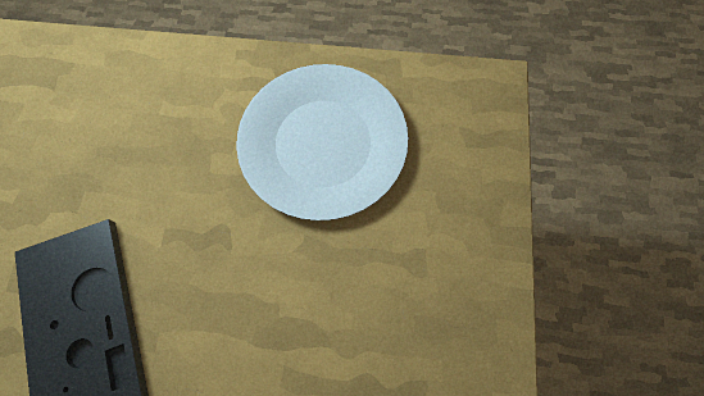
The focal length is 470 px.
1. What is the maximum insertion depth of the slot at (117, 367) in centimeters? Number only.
1.1
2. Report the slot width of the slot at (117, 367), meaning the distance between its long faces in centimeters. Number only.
2.1
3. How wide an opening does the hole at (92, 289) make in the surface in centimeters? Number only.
4.8
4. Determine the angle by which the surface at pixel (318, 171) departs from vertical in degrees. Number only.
90
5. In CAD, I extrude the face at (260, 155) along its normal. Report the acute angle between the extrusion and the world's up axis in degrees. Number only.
21
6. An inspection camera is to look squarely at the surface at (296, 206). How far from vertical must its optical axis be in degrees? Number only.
21
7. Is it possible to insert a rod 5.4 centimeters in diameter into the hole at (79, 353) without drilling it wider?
nope
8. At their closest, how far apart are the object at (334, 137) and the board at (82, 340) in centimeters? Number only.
16.6
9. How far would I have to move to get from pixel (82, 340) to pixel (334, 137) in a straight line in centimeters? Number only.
36.9
